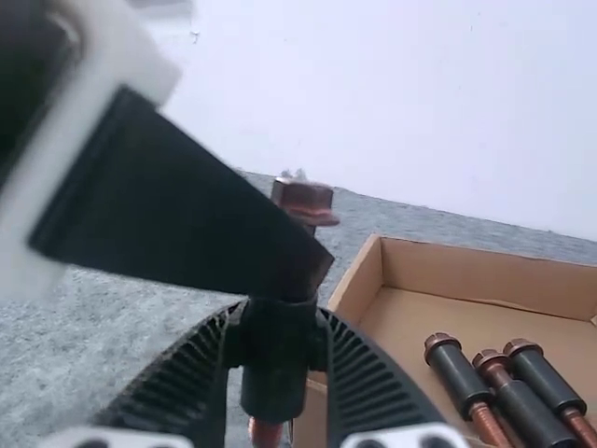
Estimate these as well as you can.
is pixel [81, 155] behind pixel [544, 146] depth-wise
Nope.
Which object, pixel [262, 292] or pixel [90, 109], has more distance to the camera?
Pixel [262, 292].
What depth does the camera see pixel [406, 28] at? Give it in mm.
433mm.
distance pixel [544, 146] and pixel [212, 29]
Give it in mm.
443mm.
